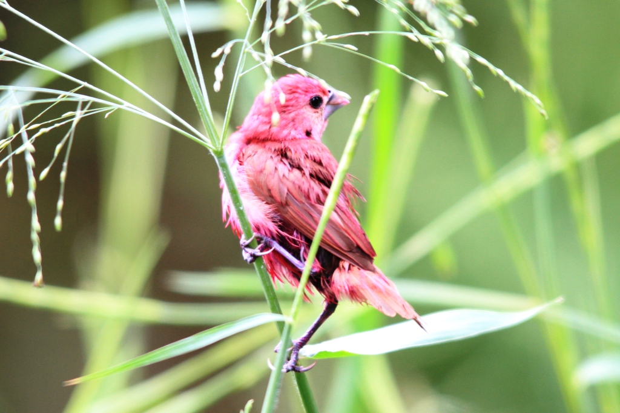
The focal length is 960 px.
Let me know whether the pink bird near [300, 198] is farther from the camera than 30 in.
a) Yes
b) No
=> b
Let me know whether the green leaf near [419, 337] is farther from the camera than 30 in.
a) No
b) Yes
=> a
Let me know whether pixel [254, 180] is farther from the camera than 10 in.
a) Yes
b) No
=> a
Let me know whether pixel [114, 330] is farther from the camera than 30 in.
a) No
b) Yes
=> a
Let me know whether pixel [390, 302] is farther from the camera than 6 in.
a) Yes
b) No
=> a
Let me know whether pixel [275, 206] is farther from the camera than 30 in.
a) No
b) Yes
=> a
